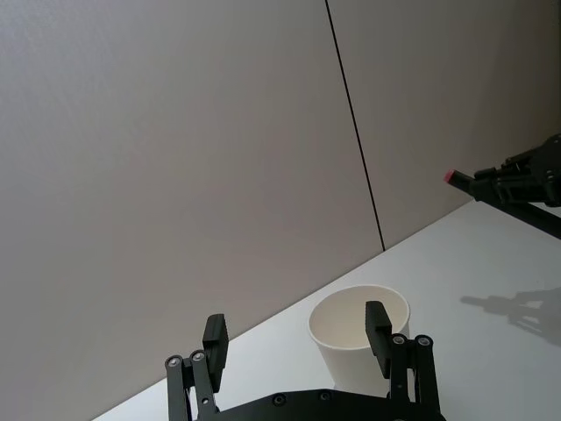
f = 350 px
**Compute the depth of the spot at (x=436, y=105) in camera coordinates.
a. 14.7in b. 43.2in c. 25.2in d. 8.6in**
c

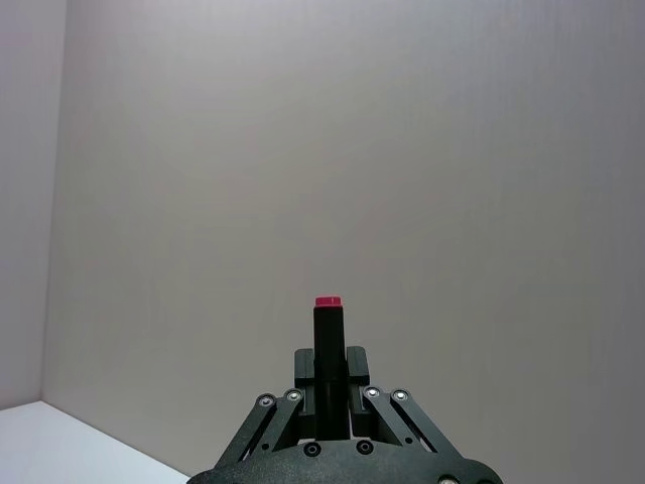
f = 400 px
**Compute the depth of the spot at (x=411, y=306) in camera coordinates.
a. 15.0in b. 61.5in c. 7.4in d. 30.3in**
a

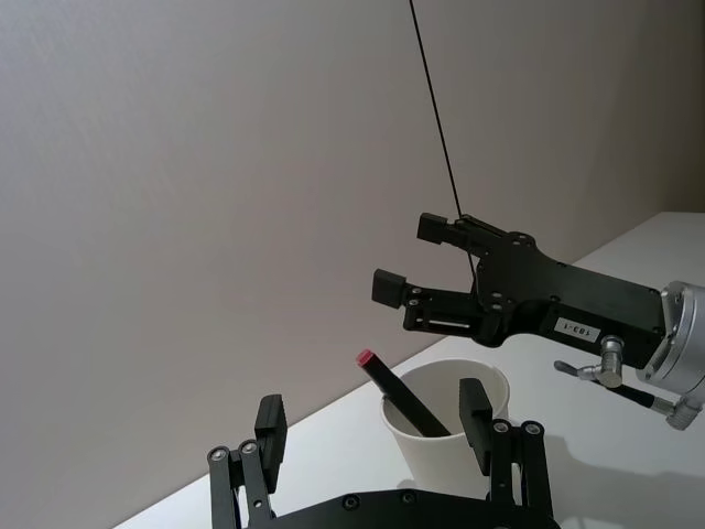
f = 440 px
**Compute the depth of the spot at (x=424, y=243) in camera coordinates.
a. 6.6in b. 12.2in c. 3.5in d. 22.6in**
d

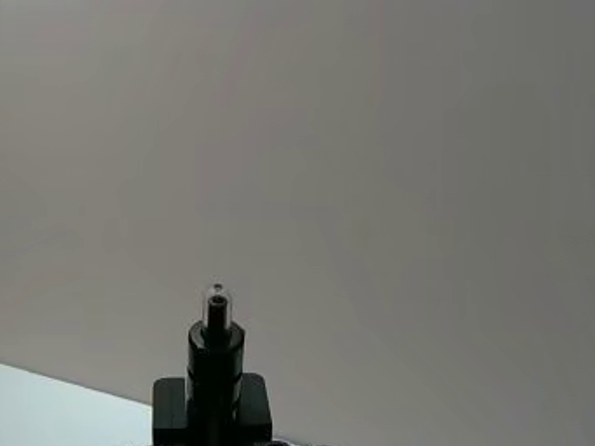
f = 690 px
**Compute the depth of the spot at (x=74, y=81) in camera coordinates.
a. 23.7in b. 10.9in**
a

